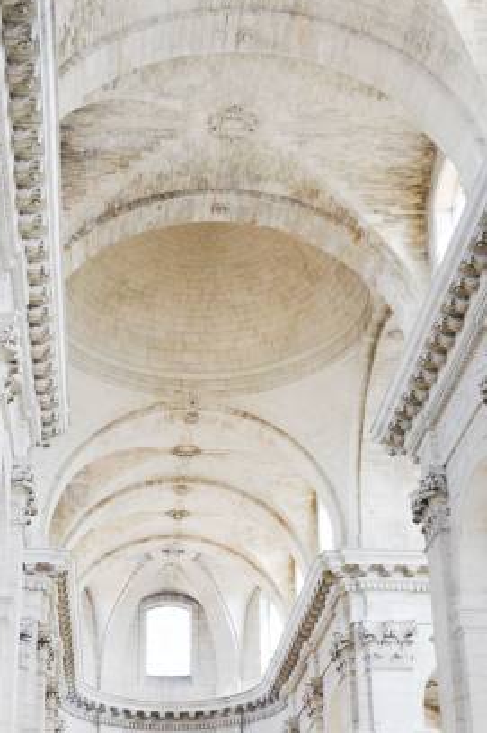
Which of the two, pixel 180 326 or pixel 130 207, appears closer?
pixel 130 207

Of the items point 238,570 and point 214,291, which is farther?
point 238,570

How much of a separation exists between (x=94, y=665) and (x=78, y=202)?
22509 millimetres

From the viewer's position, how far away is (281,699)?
1520 inches

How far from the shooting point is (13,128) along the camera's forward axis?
48.3ft

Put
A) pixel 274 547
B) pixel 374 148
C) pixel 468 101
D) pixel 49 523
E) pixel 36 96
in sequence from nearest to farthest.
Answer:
pixel 36 96, pixel 468 101, pixel 374 148, pixel 49 523, pixel 274 547

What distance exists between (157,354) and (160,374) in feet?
1.63

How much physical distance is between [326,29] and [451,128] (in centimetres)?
259

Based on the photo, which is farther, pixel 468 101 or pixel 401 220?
pixel 401 220

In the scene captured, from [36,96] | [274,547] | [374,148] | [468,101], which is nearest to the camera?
[36,96]

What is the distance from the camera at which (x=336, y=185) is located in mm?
22946

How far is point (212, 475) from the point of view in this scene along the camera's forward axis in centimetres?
3478

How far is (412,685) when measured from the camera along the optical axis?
86.8 ft

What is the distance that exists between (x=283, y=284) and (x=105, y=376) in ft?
15.4

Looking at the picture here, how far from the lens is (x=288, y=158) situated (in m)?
23.2

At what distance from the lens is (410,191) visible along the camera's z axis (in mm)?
22938

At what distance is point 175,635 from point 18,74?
1285 inches

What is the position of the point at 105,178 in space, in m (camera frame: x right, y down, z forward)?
(-2.55, -3.41, 23.44)

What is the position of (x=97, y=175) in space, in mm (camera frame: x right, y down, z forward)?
(-2665, -3456, 23326)

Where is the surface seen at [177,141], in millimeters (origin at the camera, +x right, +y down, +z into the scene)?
(-1213, -4029, 23214)

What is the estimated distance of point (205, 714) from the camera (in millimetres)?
41041

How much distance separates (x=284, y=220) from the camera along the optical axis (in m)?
24.9

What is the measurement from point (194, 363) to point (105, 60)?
12.9 metres
